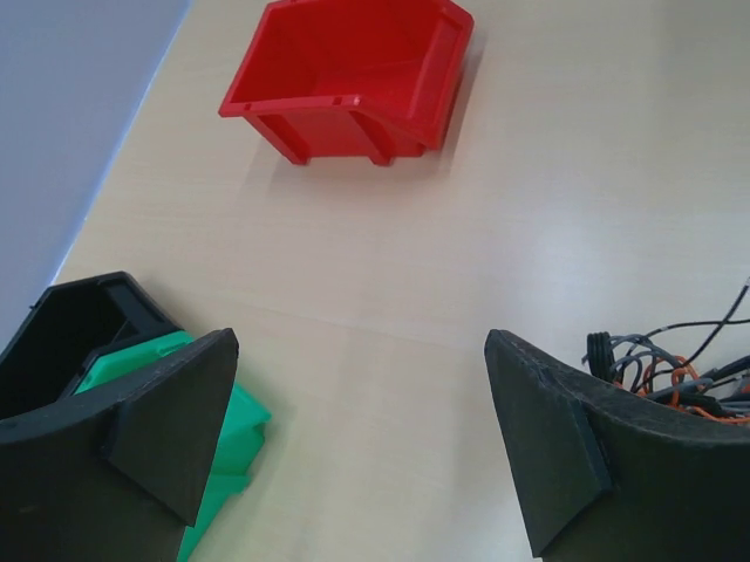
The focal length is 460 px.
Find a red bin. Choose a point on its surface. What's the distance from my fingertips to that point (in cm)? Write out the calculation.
Where the fingertips would meet: pixel (360, 337), depth ≈ 14.9 cm
Red bin: pixel (340, 76), depth ≈ 44.3 cm
Ahead = object depth − fingertip depth = 44.3 − 14.9 = 29.4 cm
Right of the fingertips ≈ -3.1 cm
Down from the fingertips ≈ -22.1 cm
Total distance = √(ahead² + right² + down²) = √(29.4² + (-3.1)² + (-22.1)²) = 36.9 cm
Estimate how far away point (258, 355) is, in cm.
36.7
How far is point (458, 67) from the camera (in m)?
0.350
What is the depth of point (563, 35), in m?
0.350
